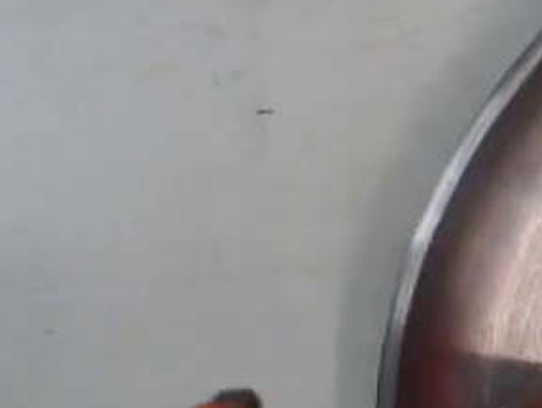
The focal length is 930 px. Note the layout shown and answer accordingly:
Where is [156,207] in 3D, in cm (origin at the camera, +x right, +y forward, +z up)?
(-2.6, 21.8, -0.1)

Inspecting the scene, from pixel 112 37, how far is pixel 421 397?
10.9 centimetres

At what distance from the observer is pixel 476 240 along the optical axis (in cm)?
21.7

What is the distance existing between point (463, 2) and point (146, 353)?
0.109m

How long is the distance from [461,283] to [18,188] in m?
0.103

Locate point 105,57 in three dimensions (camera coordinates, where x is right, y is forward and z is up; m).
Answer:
(-0.036, 0.212, 0.032)

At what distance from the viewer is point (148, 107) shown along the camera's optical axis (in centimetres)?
21.4

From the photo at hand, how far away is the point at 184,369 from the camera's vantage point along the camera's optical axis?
0.225 m

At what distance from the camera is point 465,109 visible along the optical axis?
0.695 feet

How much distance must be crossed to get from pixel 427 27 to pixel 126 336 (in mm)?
100

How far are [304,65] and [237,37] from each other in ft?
0.052

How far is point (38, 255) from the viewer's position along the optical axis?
220 mm

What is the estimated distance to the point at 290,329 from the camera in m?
0.222

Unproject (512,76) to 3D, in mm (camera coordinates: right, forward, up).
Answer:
(55, 207, 29)

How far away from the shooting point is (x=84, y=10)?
21.0cm

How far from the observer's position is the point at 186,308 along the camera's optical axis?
0.728ft

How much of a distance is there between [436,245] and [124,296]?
0.241ft

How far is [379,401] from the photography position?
0.706ft
